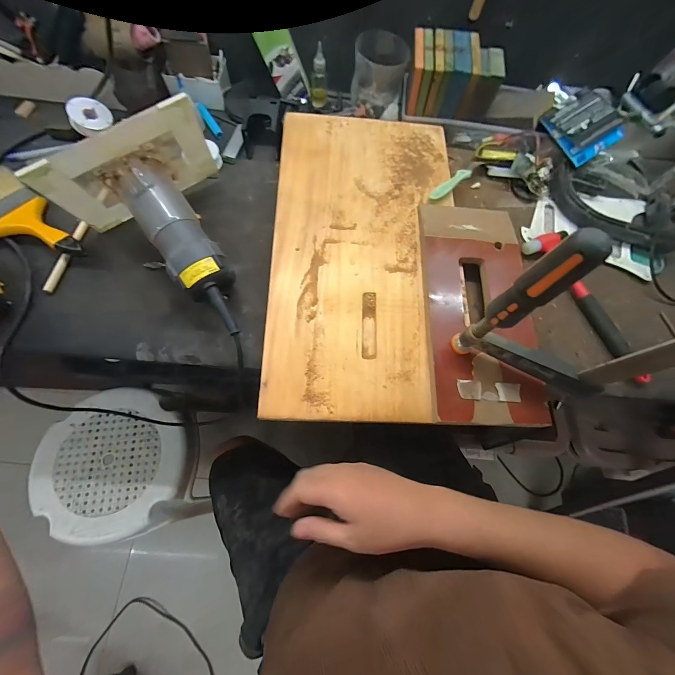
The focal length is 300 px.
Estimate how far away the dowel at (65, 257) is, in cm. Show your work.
Edge pixels: (85, 222), (46, 293)
Physical size ≈ 12.1 cm
Size in the image = sqrt((85 - 46)^2 + (293 - 222)^2) = 81 px
Depth = focal length * physical size / size in the image = 300 * 12.1 / 81 = 44.8 cm
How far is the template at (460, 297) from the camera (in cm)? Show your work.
Edge pixels: (469, 207), (493, 425)
Physical size ≈ 31.3 cm
Size in the image = sqrt((493 - 469)^2 + (425 - 207)^2) = 219 px
Depth = focal length * physical size / size in the image = 300 * 31.3 / 219 = 42.9 cm
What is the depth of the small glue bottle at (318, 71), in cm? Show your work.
Edge pixels: (318, 40), (318, 108)
Physical size ≈ 12.8 cm
Size in the image = 108 - 40 = 68 px
Depth = focal length * physical size / size in the image = 300 * 12.8 / 68 = 56.5 cm
